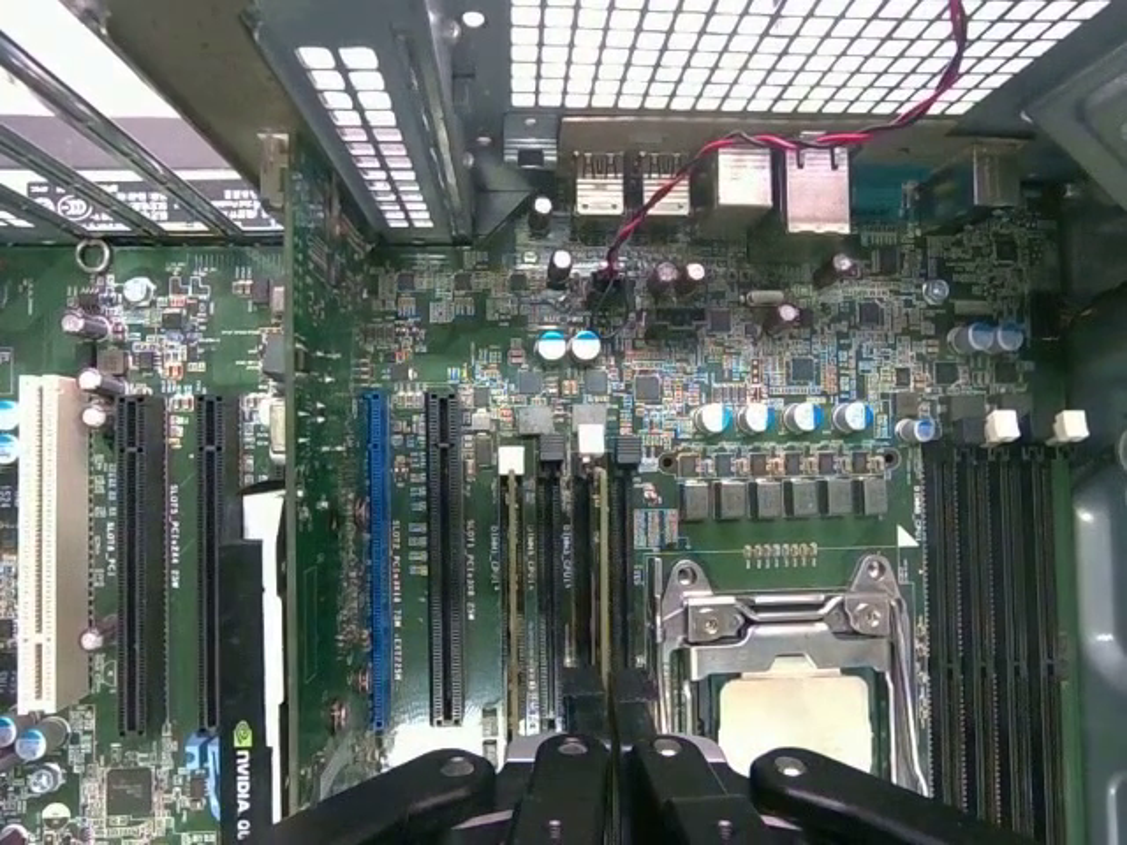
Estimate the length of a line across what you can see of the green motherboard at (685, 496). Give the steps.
Physical size ~ 28.3 cm
Edge pixels: (71, 496), (1068, 496)
Size in pixels = 1068 - 71 = 997 px
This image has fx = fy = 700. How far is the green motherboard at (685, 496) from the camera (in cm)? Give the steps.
Depth = focal length * physical size / size in pixels = 700 * 28.3 / 997 = 19.9 cm
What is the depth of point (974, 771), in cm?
20.1
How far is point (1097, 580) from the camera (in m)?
0.204
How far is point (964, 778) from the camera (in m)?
0.201
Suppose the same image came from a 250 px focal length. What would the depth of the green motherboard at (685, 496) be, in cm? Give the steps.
Depth = focal length * physical size / size in pixels = 250 * 28.3 / 997 = 7.1 cm
